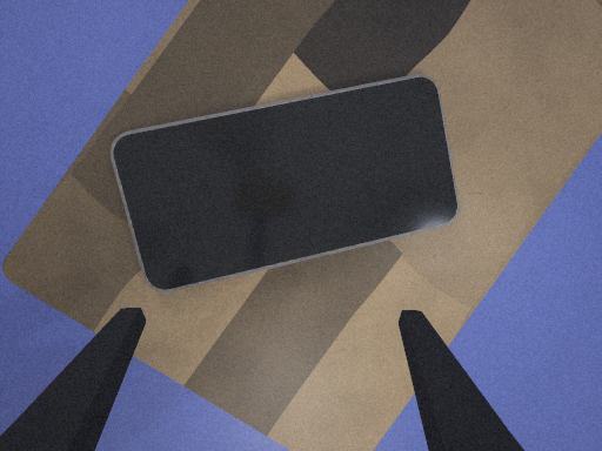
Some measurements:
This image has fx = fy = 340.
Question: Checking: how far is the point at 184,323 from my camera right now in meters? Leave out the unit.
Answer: 0.164

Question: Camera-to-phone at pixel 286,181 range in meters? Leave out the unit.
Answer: 0.156

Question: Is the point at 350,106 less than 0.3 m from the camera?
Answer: Yes

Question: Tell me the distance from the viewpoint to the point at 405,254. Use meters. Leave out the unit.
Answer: 0.173

